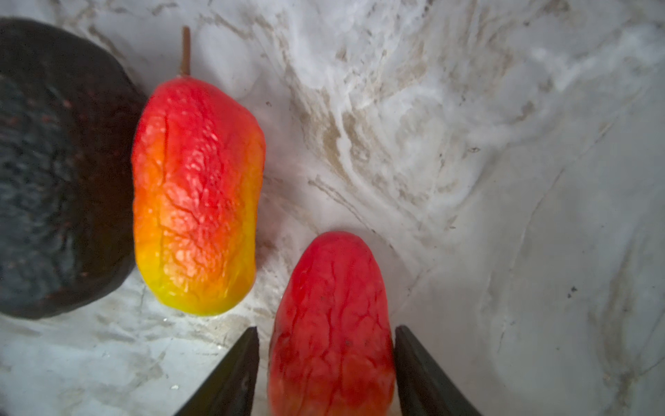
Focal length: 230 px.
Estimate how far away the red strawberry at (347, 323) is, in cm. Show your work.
Physical size ≈ 4.5 cm
Opposite edges: (274, 323), (389, 323)
Apparent size = 389 - 274 = 115 px
Distance from the camera = focal length * physical size / apparent size = 230 * 4.5 / 115 = 9.0 cm
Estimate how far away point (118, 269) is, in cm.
8.5
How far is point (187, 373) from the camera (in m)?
0.123
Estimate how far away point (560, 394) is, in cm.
14.2
